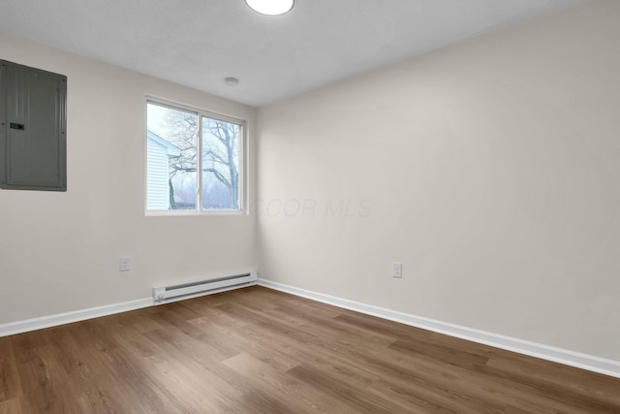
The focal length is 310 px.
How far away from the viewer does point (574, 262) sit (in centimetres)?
201

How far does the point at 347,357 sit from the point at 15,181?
2.88 m

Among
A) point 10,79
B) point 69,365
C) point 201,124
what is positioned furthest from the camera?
point 201,124

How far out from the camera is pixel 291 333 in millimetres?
2492

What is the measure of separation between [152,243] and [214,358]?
1666 millimetres

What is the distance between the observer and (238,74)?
312 centimetres

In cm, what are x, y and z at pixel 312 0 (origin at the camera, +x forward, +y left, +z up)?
(202, -2, 135)

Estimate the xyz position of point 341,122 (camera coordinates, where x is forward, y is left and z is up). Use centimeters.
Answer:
(326, -33, 89)

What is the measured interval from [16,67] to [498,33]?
375 cm

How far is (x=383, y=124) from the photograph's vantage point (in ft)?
9.62

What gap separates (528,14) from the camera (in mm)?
2123

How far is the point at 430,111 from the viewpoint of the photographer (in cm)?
263

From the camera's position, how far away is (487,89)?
2.35 metres

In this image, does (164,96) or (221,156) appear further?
(221,156)

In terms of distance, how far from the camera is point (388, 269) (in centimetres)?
289

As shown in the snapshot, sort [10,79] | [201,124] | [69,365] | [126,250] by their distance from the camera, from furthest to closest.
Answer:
[201,124] → [126,250] → [10,79] → [69,365]

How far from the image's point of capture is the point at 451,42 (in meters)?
2.49

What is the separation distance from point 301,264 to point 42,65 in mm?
3026

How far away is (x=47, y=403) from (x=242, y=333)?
1.21 meters

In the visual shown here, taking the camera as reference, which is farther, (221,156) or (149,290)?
(221,156)

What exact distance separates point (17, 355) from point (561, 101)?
4010mm

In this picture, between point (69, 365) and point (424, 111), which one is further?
point (424, 111)

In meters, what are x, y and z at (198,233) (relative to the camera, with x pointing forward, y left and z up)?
(3.60, 1.31, -0.31)
